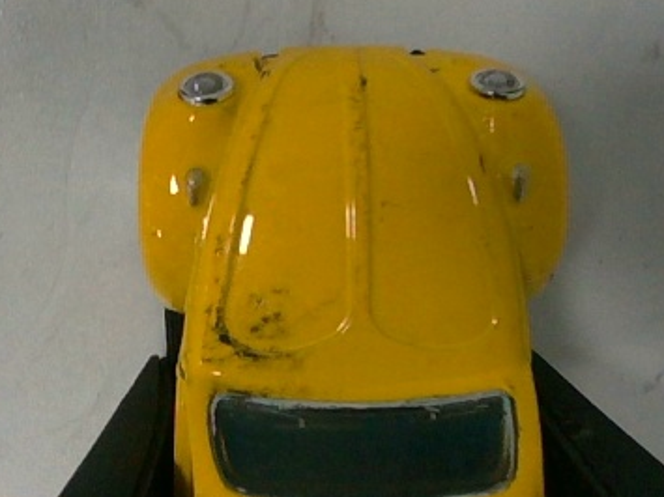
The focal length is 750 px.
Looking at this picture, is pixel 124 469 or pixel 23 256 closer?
pixel 124 469

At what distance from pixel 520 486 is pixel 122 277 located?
5.8 cm

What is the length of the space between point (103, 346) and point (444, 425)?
2.07 inches

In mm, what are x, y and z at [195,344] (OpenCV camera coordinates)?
(-14, 10, 74)

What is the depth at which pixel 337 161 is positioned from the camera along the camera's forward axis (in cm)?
7.7

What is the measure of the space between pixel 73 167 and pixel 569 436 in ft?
0.228

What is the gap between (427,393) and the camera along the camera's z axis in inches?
2.98

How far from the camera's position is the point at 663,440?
120 mm

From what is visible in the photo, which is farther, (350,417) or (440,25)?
(440,25)

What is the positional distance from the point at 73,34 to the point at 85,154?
1.6cm

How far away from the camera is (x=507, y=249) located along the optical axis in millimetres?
82

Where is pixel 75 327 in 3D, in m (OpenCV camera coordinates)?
(-0.036, 0.011, 0.103)

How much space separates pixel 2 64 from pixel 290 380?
0.193 feet

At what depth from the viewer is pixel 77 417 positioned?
0.106 metres

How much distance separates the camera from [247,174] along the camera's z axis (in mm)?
77

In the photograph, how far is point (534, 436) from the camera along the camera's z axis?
0.254ft

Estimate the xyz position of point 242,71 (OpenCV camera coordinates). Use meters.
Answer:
(-0.010, -0.020, 0.085)

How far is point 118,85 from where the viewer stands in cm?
9.7

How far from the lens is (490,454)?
75 mm

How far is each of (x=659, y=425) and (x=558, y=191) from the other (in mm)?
52
